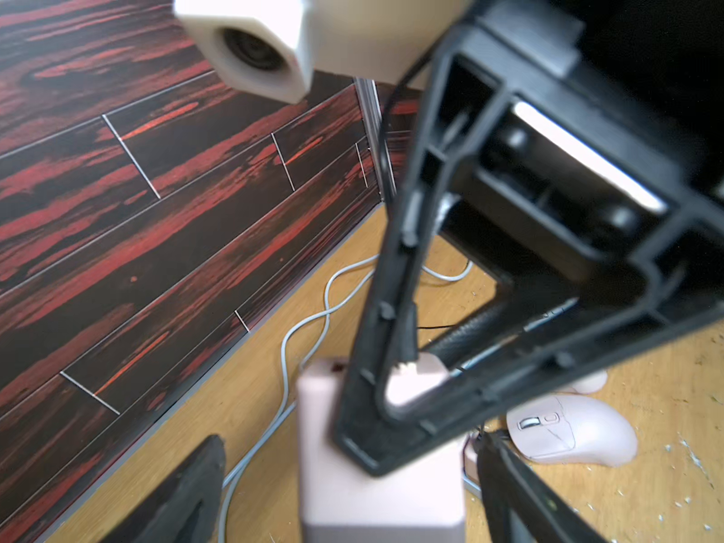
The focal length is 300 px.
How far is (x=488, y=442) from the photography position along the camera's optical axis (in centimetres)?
9.1

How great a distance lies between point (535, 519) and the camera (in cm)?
6.7

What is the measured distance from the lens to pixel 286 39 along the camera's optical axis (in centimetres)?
7.2

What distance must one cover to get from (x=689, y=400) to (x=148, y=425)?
27.14 inches

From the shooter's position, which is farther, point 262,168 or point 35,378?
point 262,168

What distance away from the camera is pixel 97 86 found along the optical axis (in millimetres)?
350

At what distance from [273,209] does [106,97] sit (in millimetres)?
283

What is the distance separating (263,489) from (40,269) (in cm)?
35.8

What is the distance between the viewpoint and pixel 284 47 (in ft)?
0.24

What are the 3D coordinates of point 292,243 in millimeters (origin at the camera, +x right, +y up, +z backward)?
(-149, 55, -638)

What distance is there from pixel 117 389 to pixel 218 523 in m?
0.23

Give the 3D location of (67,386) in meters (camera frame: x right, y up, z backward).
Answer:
(-0.385, -0.141, -0.373)

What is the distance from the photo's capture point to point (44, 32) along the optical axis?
309 mm

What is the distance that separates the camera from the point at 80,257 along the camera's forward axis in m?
0.36

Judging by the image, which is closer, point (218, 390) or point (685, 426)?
point (685, 426)

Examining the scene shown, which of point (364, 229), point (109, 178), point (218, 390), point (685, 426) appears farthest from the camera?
point (364, 229)

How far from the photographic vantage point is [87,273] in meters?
0.37
